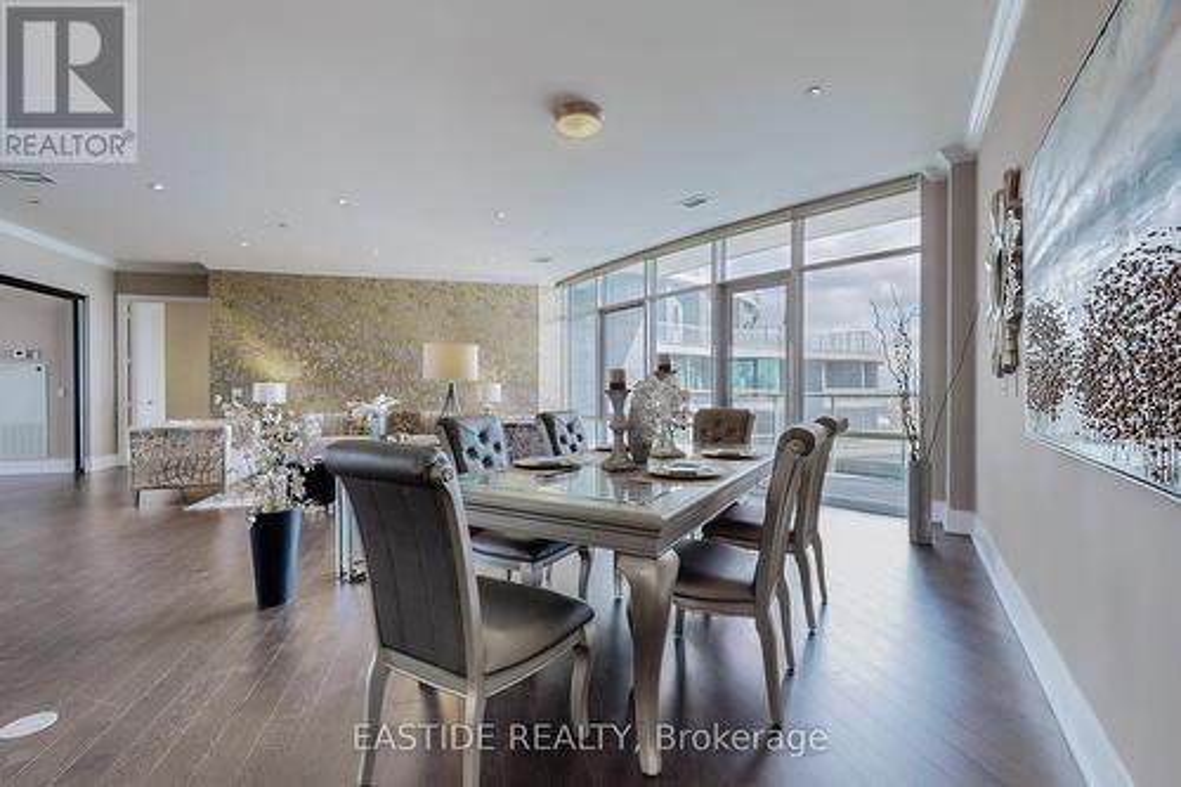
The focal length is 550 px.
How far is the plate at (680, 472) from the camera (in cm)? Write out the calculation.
Opposite edges: (647, 470), (721, 473)
Real size ~ 30.1 cm
Size in pixels = sqrt((721 - 647)**2 + (473 - 470)**2) = 74 px
Distance from the camera = focal length * real size / size in pixels = 550 * 30.1 / 74 = 223.7 cm
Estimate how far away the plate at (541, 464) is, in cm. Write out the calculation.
Opposite edges: (513, 463), (576, 463)
Real size ~ 28.2 cm
Size in pixels = 576 - 513 = 63 px
Distance from the camera = focal length * real size / size in pixels = 550 * 28.2 / 63 = 246.2 cm
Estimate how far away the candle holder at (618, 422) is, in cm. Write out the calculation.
Opposite edges: (618, 382), (618, 472)
Real size ~ 40.2 cm
Size in pixels = 472 - 382 = 90 px
Distance from the camera = focal length * real size / size in pixels = 550 * 40.2 / 90 = 245.7 cm
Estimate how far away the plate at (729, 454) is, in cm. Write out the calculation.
Opposite edges: (702, 454), (756, 454)
Real size ~ 28.5 cm
Size in pixels = 756 - 702 = 54 px
Distance from the camera = focal length * real size / size in pixels = 550 * 28.5 / 54 = 290.3 cm
